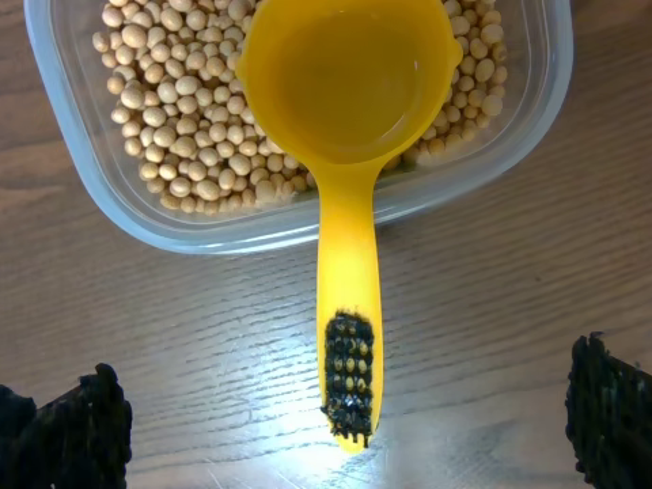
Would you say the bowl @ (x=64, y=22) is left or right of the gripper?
left

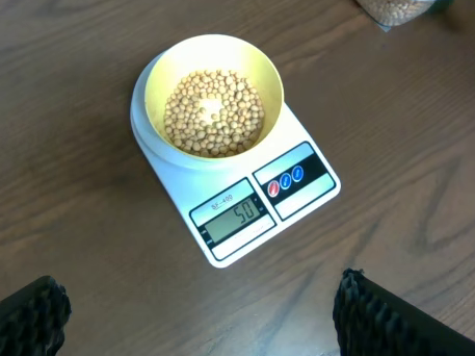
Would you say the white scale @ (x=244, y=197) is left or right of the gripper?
right

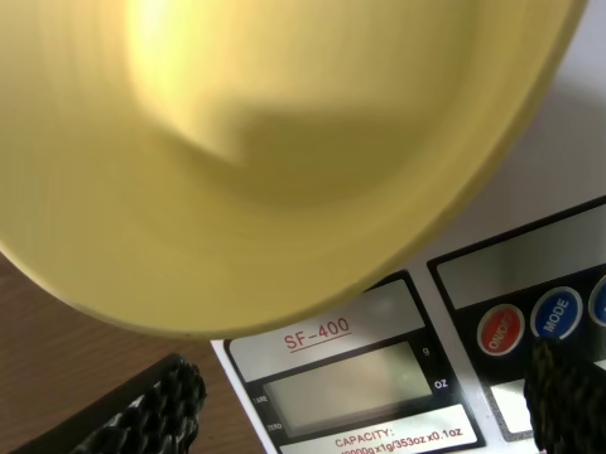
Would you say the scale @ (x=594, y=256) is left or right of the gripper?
right

